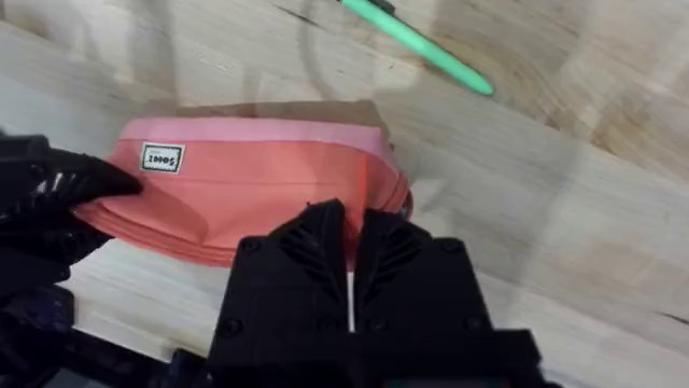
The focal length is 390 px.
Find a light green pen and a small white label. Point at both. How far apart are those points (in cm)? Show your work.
Light green pen: at (381, 16), depth ≈ 24.5 cm
Small white label: at (162, 155), depth ≈ 27.1 cm
Gap across the image ≈ 17.1 cm
Depth gap = 27.1 − 24.5 = 2.6 cm
Total distance = √(gap across the image² + depth gap²) = √(17.1² + 2.6²) = 17.3 cm
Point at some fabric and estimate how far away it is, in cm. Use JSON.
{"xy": [233, 172], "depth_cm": 25.3}
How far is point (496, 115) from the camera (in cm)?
27.4
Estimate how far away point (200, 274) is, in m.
0.402
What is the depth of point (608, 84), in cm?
25.3
